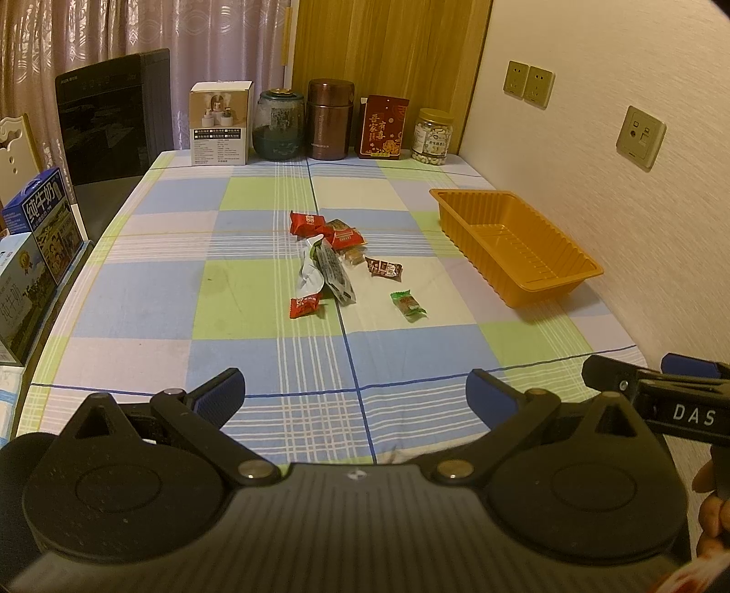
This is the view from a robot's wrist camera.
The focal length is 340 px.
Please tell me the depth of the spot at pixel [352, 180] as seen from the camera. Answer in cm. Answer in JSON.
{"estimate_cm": 71.5}
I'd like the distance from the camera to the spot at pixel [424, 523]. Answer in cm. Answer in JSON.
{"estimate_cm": 4.6}
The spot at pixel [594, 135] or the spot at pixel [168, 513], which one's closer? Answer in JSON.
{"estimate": "spot at pixel [168, 513]"}
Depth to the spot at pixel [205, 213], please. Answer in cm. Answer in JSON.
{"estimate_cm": 55.1}
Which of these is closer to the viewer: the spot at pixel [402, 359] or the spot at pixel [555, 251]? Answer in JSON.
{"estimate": "spot at pixel [402, 359]"}
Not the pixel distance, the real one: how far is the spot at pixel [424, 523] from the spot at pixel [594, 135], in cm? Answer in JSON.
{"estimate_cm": 68.5}
